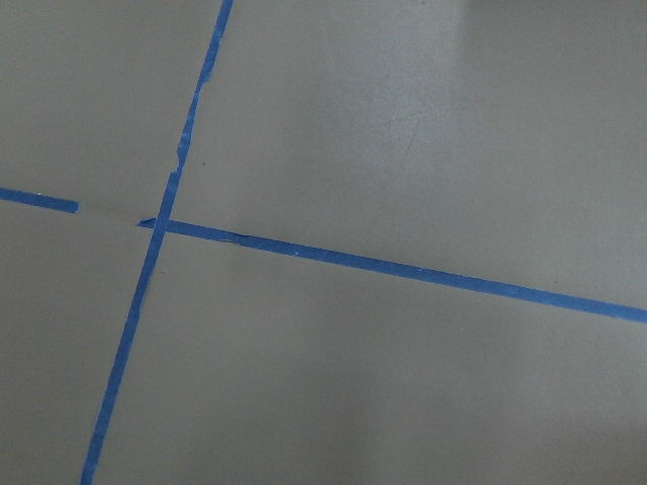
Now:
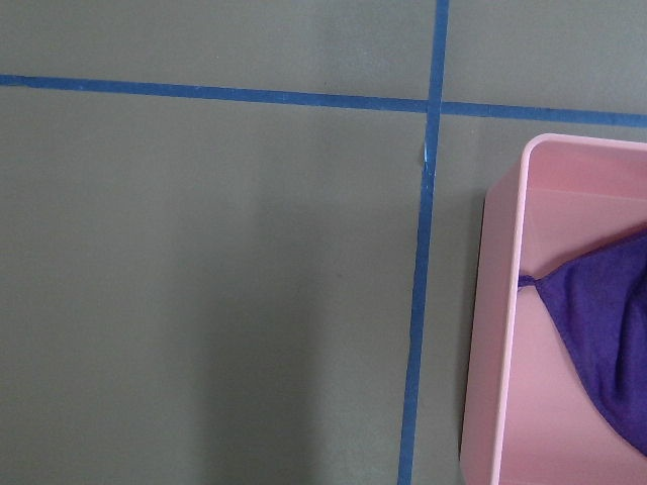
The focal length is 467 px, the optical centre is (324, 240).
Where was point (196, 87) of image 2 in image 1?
[419, 268]
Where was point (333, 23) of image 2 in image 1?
[565, 221]
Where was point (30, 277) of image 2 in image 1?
[216, 460]
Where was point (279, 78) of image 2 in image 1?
[508, 270]
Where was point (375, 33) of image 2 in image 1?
[610, 237]
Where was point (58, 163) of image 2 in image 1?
[261, 331]
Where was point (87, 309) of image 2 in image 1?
out of view
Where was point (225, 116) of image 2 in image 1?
[449, 304]
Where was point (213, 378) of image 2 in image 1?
out of view
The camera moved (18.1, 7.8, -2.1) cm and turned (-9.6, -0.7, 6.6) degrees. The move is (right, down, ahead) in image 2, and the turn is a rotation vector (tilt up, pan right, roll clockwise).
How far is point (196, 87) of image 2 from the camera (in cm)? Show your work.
Same point in image 1: (419, 268)
Lens distortion: small
Without the rotation = (419, 268) rotated by (9.6, 0.7, -6.6) degrees = (424, 178)
Shift in x = 424 - 196 = 228 px
Pixels from centre = 424 - 324 = 100 px
Depth = (focal length * move right - pixels from centre * move ahead) / shift = (467 * 18.1 - 100 * (-2.1)) / 228 = (8452.7 - (-210)) / 228 = 8662.7 / 228 = 38.0 cm
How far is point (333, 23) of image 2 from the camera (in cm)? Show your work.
Same point in image 1: (565, 221)
Lens distortion: small
Without the rotation = (565, 221) rotated by (9.6, 0.7, -6.6) degrees = (570, 112)
Shift in x = 570 - 333 = 237 px
Pixels from centre = 570 - 324 = 246 px
Depth = (focal length * move right - pixels from centre * move ahead) / shift = (467 * 18.1 - 246 * (-2.1)) / 237 = (8452.7 - (-516.6)) / 237 = 8969.3 / 237 = 37.8 cm
